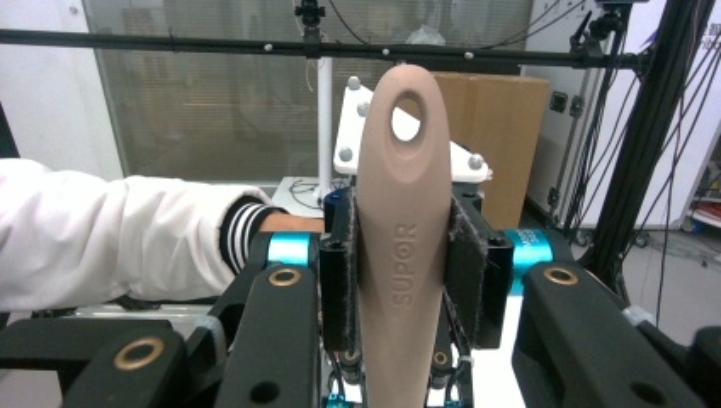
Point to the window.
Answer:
(213, 111)

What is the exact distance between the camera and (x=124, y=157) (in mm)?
2712

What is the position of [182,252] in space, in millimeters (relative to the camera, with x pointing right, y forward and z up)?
(-165, 341, -46)

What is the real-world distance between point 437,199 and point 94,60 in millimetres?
3060

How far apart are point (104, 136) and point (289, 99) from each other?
132.2 centimetres

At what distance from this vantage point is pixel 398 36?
8.338ft

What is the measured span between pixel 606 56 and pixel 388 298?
1303 millimetres

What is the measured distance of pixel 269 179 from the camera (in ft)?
9.38

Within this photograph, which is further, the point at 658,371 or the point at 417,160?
the point at 417,160

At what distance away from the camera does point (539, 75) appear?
2.09 meters

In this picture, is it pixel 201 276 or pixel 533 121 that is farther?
pixel 533 121

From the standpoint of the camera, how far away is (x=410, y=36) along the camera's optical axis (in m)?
2.40

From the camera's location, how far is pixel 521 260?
0.08 m

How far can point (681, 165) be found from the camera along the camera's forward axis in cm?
190.6

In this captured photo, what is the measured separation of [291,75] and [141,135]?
46.22 inches

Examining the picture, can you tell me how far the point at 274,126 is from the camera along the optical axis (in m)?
2.74

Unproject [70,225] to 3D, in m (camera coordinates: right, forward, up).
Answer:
(-0.265, 0.334, -0.021)

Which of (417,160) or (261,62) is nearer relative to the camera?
(417,160)
